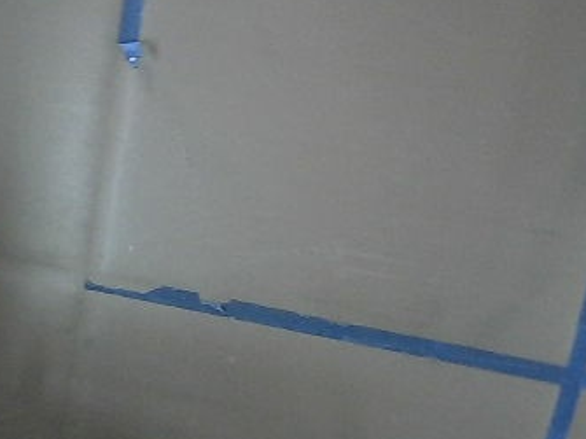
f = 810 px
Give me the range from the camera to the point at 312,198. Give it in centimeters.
40.2
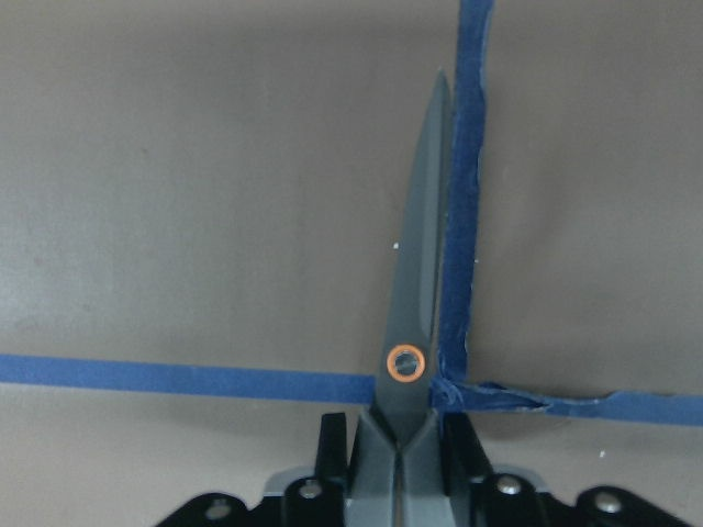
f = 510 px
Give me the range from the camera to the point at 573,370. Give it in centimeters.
16.6
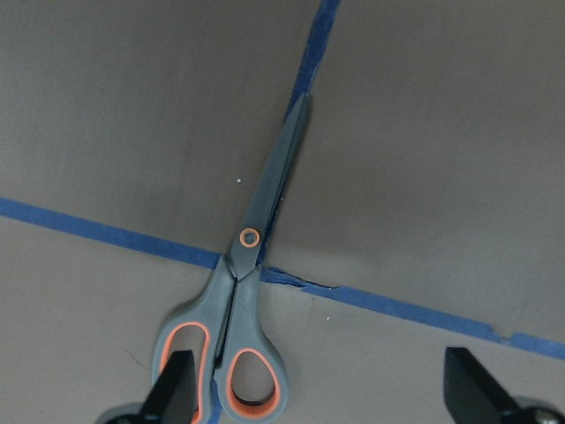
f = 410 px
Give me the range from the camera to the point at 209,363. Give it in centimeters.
24.0
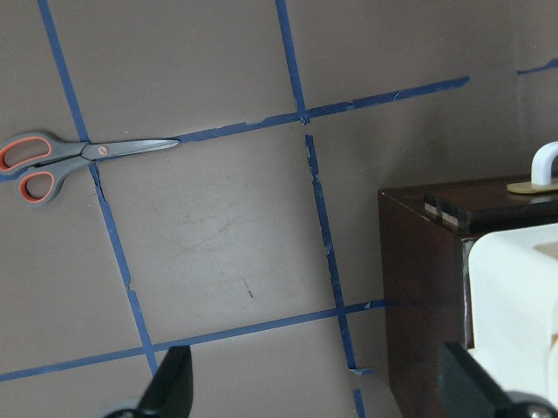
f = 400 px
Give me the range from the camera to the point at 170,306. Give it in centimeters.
49.1
